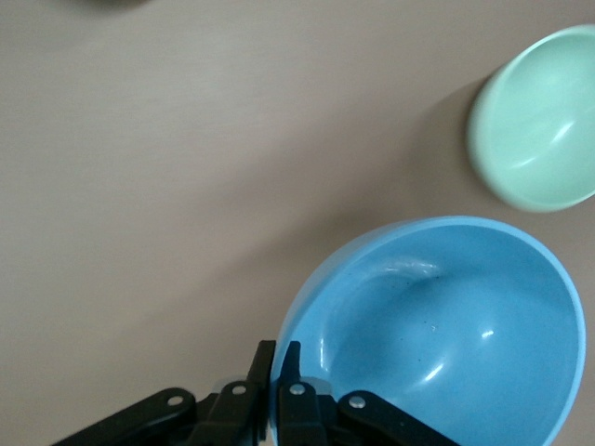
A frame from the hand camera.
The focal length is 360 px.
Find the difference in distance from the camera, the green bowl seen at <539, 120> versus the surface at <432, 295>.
About 11.0 cm
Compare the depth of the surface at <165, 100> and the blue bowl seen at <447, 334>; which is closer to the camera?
The blue bowl seen at <447, 334>
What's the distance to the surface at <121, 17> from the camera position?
About 26.6 cm
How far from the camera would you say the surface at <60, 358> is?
About 34.8 cm
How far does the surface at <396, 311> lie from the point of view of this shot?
About 18.6 cm
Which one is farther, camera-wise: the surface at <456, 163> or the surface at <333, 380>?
The surface at <456, 163>
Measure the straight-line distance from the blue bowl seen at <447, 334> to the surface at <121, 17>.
About 30.9 cm
